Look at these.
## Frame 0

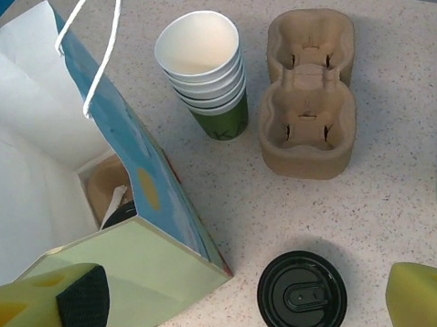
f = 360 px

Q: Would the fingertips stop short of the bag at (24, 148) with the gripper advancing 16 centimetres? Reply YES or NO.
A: YES
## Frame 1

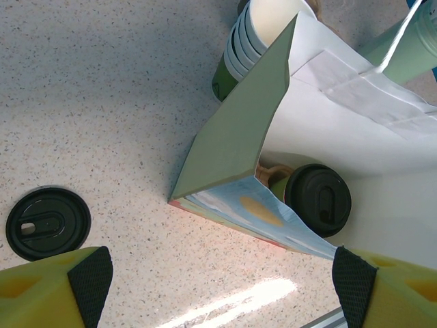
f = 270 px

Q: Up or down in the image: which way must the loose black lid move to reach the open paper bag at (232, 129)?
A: up
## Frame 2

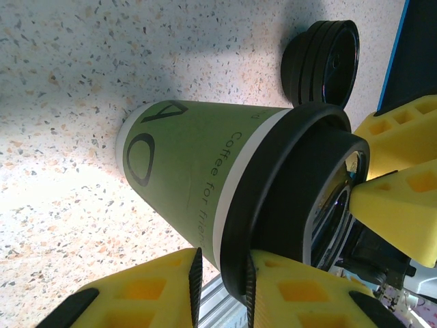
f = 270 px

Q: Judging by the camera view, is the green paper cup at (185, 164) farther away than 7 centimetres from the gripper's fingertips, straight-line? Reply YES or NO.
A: NO
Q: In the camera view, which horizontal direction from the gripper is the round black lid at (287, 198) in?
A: right
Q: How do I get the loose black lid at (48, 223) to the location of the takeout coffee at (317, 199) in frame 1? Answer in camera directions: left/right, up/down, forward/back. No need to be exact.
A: 32 centimetres to the right / 3 centimetres up / 1 centimetre back
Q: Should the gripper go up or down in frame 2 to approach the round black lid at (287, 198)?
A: up
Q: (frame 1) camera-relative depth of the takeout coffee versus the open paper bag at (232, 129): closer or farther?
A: farther
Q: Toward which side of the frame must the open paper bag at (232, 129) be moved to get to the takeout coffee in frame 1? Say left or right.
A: right
